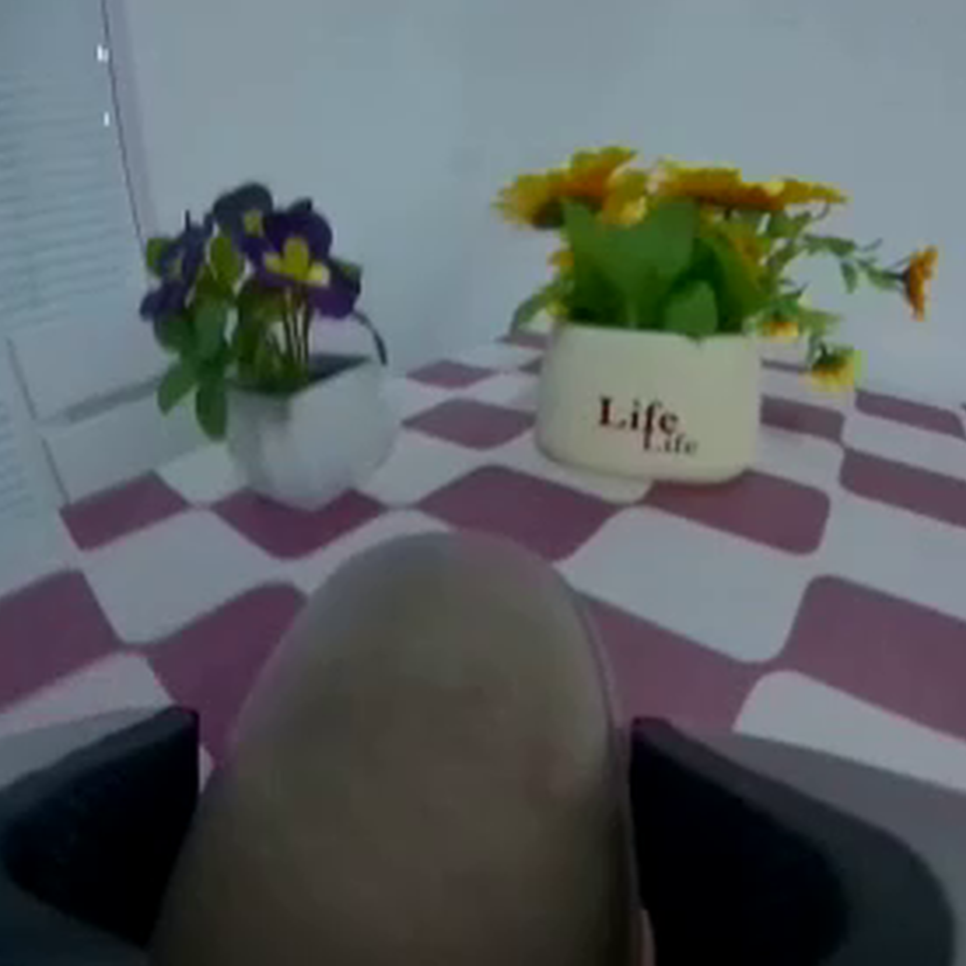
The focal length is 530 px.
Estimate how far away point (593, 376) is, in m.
0.247
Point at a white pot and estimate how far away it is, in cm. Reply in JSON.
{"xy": [659, 369], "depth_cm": 22.6}
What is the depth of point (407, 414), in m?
0.359
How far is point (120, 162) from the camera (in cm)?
58.8
